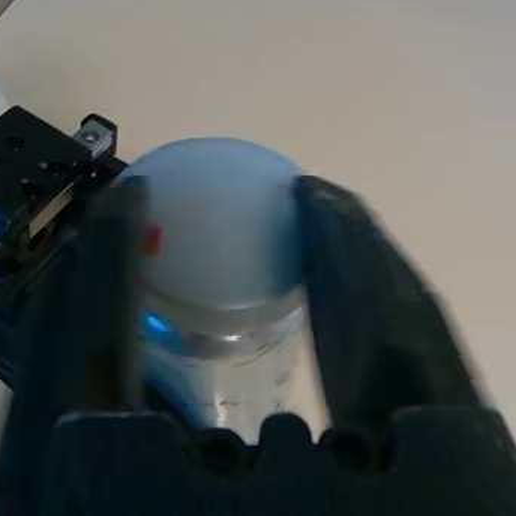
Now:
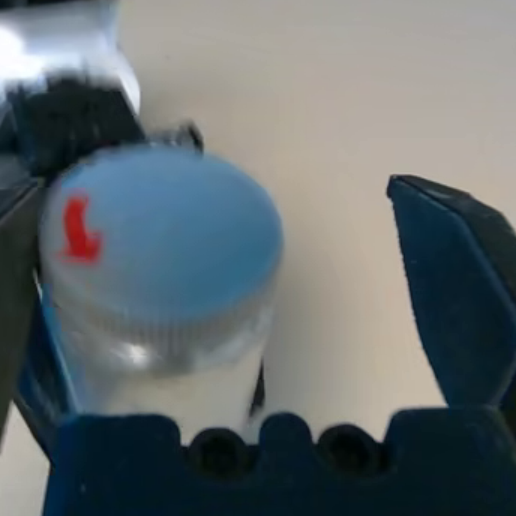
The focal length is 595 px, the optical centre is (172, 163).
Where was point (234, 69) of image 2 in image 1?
[46, 56]
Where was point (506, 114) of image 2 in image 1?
[322, 42]
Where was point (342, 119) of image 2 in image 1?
[175, 84]
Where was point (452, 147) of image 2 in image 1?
[286, 87]
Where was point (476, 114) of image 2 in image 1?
[296, 49]
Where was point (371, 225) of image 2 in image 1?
hidden
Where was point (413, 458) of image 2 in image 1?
on the gripper
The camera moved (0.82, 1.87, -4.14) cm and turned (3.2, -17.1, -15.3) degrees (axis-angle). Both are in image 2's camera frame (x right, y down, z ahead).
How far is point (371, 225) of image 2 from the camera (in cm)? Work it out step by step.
Same point in image 1: hidden, so can't triangulate
Estimated depth ≈ 36.1 cm
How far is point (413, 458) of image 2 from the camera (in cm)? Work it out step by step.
Same point in image 1: it moves with the camera, so can't triangulate
Estimated depth ≈ 5.9 cm
